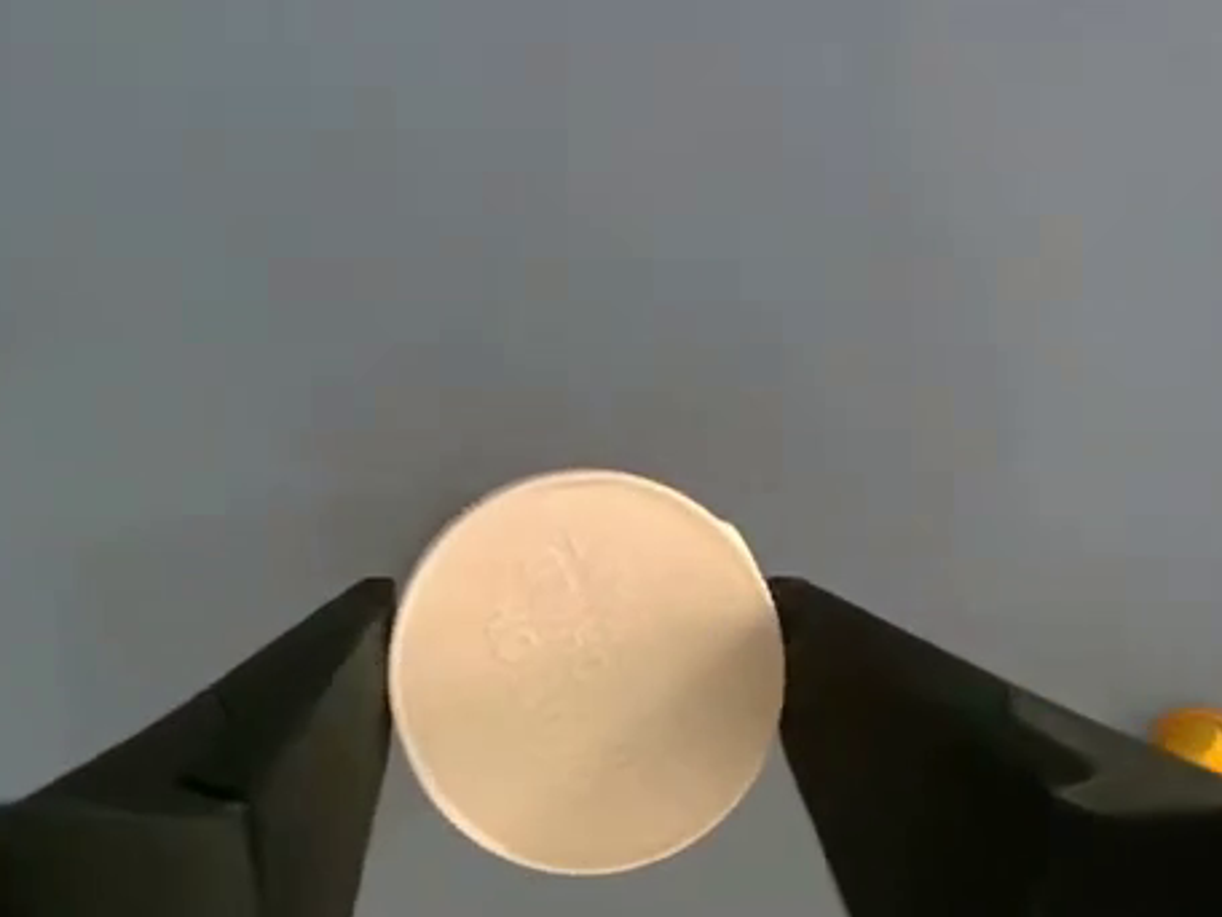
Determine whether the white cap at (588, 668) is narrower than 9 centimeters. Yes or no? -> Yes.
